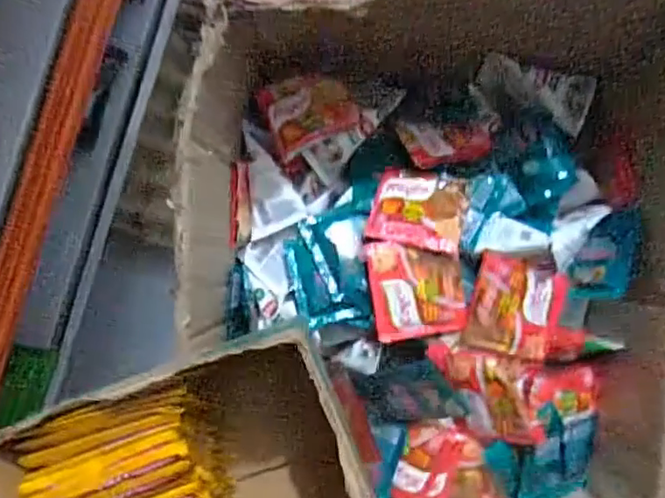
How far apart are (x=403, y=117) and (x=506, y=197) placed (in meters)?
0.12

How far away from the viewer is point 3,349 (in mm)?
438

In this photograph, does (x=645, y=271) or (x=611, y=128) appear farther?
(x=611, y=128)

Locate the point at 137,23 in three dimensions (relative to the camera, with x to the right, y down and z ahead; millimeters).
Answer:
(-189, -219, 558)

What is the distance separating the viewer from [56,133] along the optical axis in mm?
437

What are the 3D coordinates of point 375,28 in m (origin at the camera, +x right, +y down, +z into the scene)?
(0.037, -0.188, 0.495)

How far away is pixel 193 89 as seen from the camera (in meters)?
0.38

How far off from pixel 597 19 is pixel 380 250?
268mm

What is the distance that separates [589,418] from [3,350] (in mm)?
490

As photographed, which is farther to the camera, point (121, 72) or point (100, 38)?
point (121, 72)

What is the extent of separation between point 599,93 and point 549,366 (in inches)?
9.74

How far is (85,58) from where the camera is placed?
0.44 m

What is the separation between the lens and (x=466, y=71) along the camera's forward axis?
1.729ft

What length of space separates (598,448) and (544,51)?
0.35 m

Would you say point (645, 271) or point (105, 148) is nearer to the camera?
point (645, 271)

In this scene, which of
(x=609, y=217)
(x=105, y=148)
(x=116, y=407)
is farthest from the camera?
(x=105, y=148)

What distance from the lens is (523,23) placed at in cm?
51.2

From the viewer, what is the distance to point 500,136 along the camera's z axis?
1.713 feet

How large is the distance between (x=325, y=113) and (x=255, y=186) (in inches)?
3.53

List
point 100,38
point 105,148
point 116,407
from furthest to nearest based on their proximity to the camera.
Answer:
point 105,148, point 100,38, point 116,407

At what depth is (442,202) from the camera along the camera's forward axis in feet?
1.62

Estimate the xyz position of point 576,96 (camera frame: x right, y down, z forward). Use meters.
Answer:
(0.222, -0.139, 0.533)

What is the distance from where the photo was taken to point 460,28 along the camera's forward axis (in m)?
0.52
